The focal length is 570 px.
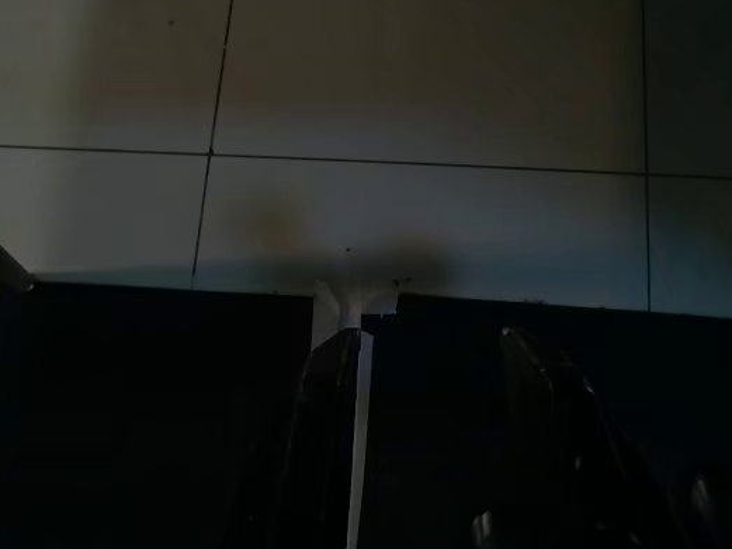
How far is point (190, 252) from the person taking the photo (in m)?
0.74

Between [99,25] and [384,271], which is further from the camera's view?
[99,25]

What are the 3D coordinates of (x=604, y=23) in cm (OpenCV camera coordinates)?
(35.2, -37.0, 83.3)

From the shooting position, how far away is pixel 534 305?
0.70 m

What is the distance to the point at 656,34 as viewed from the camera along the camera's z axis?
820 mm

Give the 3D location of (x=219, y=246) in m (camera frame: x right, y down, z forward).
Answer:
(-0.185, -0.036, 0.742)

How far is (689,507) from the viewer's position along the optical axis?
0.64 m

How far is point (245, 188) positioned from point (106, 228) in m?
0.19

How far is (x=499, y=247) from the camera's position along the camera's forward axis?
0.72 meters

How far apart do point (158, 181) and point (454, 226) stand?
395 millimetres

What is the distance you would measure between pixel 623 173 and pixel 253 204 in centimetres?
48.8

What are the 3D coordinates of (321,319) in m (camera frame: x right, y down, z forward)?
(-0.054, 0.055, 0.709)

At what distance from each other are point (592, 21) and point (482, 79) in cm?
19.2

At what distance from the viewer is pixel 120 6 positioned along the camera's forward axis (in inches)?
33.65

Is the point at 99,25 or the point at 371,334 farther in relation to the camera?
the point at 99,25

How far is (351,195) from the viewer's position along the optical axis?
2.462 feet

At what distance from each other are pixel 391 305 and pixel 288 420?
2.085 feet

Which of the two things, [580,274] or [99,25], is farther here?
[99,25]

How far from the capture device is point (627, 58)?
0.81m

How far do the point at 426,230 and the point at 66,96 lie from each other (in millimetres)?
542

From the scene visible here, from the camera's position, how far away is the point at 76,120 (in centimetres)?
80.9
